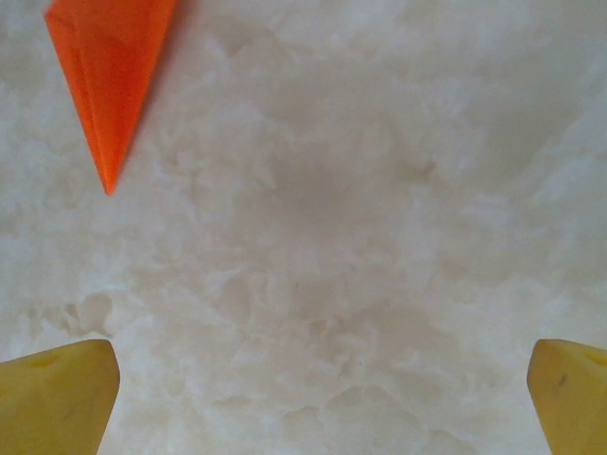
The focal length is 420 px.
Would the hand remain short of the orange paper plane following a 0.31m forward move along its axis? (Y/N) N
Say the move that gets the fingers lined up with the orange paper plane. Left 0.137m / up 0.061m
